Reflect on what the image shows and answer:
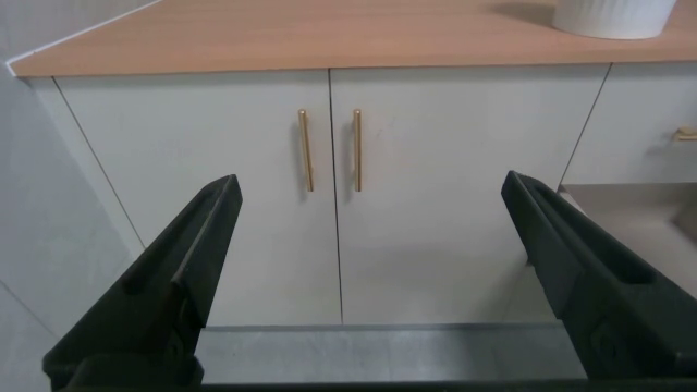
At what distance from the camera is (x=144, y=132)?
1.823ft

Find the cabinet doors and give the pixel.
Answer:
[326, 152]

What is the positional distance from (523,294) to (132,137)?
0.864 metres

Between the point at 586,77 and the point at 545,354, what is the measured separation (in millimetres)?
763

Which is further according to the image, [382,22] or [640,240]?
[640,240]

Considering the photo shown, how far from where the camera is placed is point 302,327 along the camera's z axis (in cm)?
101.4

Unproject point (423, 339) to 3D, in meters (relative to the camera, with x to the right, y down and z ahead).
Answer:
(0.222, 0.389, 0.993)

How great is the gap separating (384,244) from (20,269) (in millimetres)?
587

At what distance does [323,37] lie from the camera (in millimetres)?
556

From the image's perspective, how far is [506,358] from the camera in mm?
936

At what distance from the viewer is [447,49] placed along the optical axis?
494mm

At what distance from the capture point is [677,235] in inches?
29.55

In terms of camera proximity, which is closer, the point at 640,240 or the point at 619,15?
the point at 619,15

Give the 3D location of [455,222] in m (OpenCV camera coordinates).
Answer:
(0.215, 0.041, 0.684)

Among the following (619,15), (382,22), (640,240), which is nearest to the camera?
(619,15)

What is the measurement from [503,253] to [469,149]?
282mm

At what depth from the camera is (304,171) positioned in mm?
606

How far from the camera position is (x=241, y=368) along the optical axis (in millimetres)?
942
